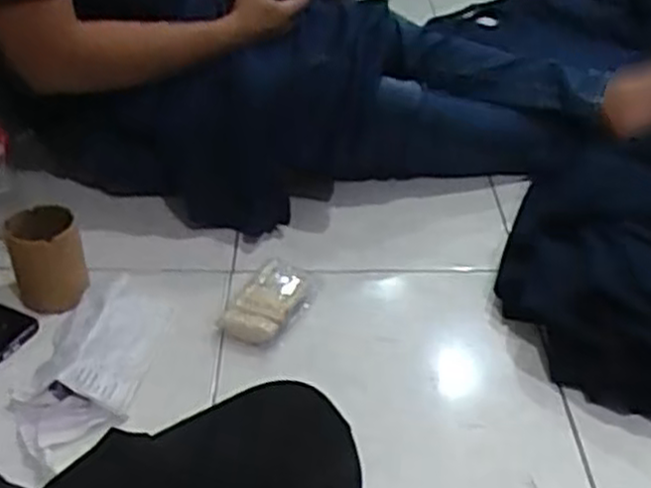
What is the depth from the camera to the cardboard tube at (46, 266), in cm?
97.5
